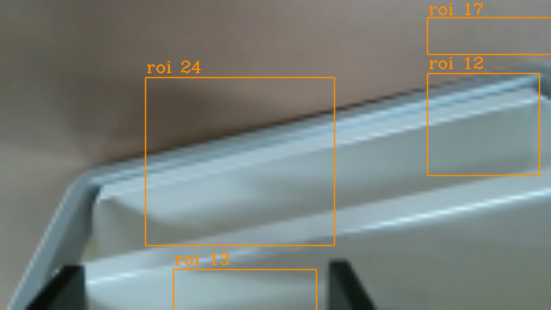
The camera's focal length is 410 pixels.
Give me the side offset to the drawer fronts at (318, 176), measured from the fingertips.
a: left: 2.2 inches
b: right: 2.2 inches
b

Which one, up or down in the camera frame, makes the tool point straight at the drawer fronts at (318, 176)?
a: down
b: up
b

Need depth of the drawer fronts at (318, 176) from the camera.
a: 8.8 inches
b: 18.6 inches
a

